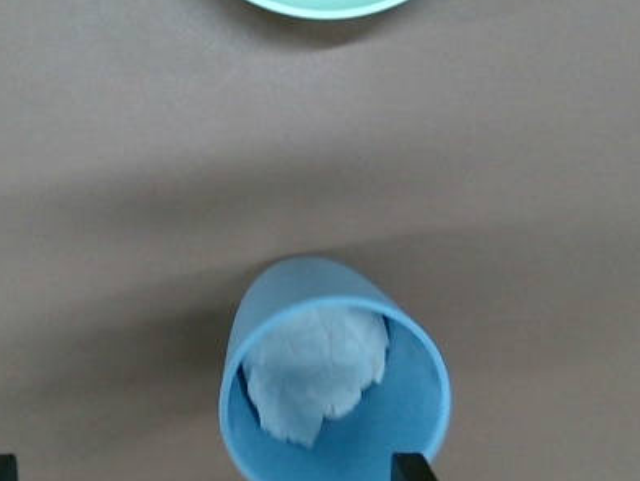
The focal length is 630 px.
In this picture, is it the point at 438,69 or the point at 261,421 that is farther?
the point at 438,69

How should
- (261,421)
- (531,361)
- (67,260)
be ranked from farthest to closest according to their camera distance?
1. (531,361)
2. (67,260)
3. (261,421)

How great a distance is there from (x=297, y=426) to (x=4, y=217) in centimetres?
16.5

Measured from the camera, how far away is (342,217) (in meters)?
0.31

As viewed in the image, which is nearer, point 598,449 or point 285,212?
point 285,212

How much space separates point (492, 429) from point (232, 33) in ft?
0.79

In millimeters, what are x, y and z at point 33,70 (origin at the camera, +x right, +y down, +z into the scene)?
(-129, -76, 269)

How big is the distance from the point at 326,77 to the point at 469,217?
98mm

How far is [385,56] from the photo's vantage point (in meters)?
0.29

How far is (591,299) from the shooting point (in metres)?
0.34

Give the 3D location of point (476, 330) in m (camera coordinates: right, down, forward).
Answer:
(0.078, 0.045, 0.332)

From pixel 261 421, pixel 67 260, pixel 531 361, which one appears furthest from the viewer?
pixel 531 361

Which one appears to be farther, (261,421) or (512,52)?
(512,52)

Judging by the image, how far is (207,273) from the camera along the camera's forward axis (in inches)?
11.95

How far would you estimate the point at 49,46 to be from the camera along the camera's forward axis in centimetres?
26.8

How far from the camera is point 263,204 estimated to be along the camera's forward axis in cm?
30.0

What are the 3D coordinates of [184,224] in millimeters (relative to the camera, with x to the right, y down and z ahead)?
(-65, -8, 296)

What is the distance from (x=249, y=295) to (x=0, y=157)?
13.2 cm

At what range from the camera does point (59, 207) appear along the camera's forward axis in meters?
0.28

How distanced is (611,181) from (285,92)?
165 mm

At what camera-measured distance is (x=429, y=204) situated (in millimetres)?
313

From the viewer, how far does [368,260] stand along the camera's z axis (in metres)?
0.31

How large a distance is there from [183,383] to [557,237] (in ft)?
0.66
